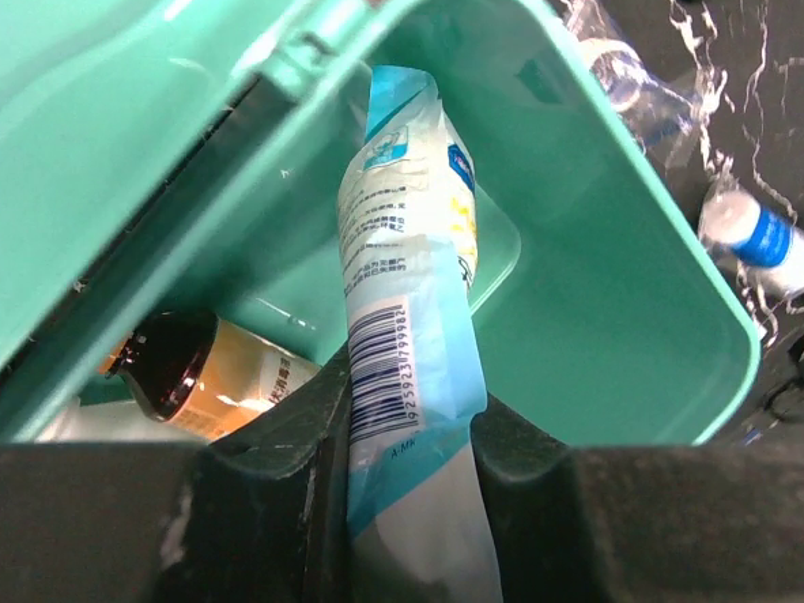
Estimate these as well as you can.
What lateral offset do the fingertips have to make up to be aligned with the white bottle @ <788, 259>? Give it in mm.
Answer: right by 214 mm
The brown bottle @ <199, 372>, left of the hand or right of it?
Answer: left
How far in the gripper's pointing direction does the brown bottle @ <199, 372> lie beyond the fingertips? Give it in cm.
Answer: ~1.3 cm
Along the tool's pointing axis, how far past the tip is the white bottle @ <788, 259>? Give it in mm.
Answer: ~118 mm
